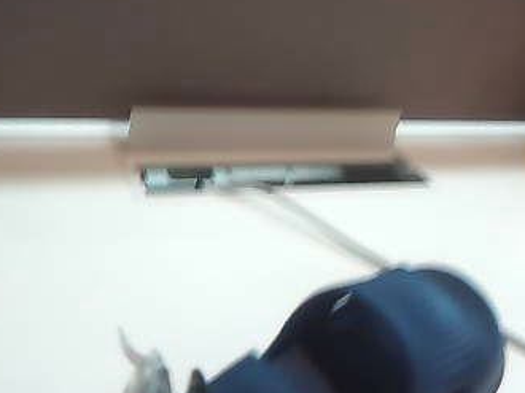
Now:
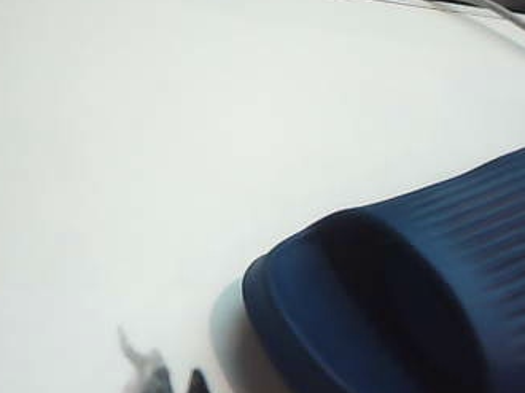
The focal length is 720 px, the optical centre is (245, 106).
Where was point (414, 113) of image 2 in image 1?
[202, 310]
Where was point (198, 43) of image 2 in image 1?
[29, 283]
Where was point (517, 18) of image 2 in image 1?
[293, 194]
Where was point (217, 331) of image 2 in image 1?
out of view
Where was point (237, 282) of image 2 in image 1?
out of view
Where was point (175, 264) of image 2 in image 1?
out of view
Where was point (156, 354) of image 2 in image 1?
out of view
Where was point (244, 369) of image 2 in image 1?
out of view
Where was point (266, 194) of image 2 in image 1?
out of view
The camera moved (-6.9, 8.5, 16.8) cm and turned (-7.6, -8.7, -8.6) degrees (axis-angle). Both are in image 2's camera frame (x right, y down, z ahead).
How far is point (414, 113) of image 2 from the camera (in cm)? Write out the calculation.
Match in image 1: (202, 310)
Lens distortion: small
With the camera's turn undone = (202, 310) rotated by (7.6, 8.7, 8.6) degrees = (289, 210)
Disparity in x = 289 - 414 = -125 px
Pixels from centre = 289 - 245 = 44 px
Depth = (focal length * move right - pixels from centre * move ahead) / disparity = (720 * (-6.9) - 44 * 16.8) / (-125) = (-4968 - 739.2) / (-125) = -5707.2 / (-125) = 45.7 cm
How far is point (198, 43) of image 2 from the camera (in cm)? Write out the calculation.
Match in image 1: (29, 283)
Lens distortion: small
With the camera's turn undone = (29, 283) rotated by (7.6, 8.7, 8.6) degrees = (131, 156)
Disparity in y = 156 - 43 = 113 px
Pixels from centre = 156 - 106 = 50 px
Depth = (focal length * move down - pixels from centre * move ahead) / disparity = (720 * 8.5 - 50 * 16.8) / 113 = (6120 - 840) / 113 = 5280 / 113 = 46.7 cm
